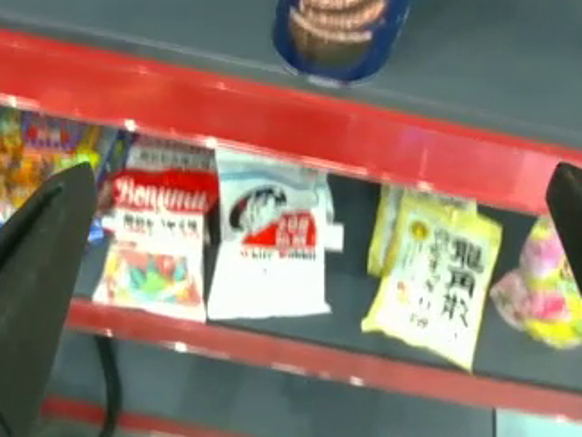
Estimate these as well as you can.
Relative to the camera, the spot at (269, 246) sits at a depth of 68.8 centimetres.
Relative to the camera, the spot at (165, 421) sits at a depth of 99.3 centimetres.
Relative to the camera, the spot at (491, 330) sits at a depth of 71.2 centimetres.
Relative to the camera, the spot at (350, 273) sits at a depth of 72.0 centimetres.
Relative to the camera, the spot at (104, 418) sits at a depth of 98.7 centimetres.
